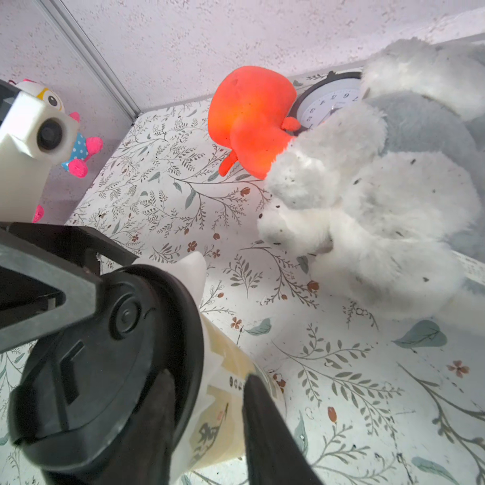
- From the wrist cam's point of view, where is the clock at (330, 95) relative to the gripper's aim, horizontally and vertically? Report lengths in millimetres. Answer in a sentence.
- In the wrist camera view, aligning the jaws with the clock at (330, 95) takes a move of 157 mm right and 85 mm up.
- From the fingertips, how far forward (along the gripper axis) is the clock at (330, 95)? Report lengths in millimetres. Answer in a sentence.
- The axial distance from the jaws to the clock at (330, 95) is 340 mm.
- From this vantage point, how far off is the black lid at (92, 369)? Report lengths in millimetres. Answer in a sentence.
- The black lid at (92, 369) is at a depth of 112 mm.
